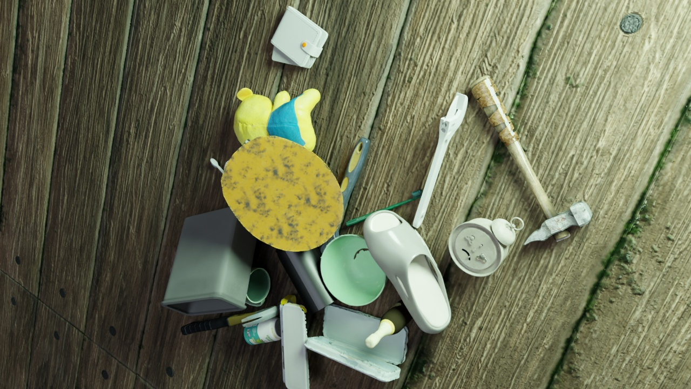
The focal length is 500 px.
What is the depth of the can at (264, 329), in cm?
120.0
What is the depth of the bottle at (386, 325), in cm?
96.4
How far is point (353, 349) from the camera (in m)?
1.02
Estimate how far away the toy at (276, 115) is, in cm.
109.2
